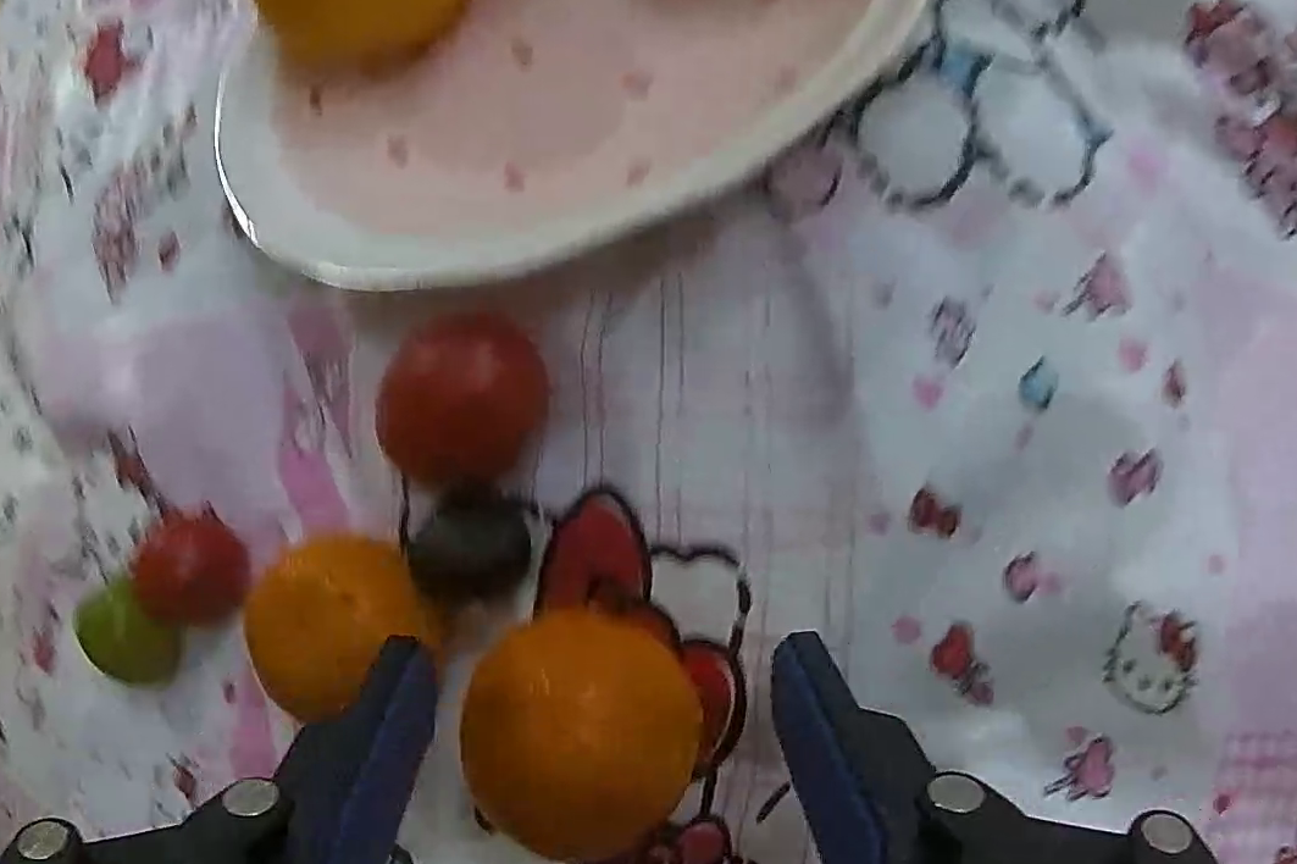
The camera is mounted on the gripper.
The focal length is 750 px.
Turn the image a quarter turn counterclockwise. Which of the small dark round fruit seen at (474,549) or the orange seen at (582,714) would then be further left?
the small dark round fruit
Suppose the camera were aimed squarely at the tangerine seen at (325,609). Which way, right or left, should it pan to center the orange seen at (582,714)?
right
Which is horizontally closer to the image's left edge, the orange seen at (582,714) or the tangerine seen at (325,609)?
the tangerine
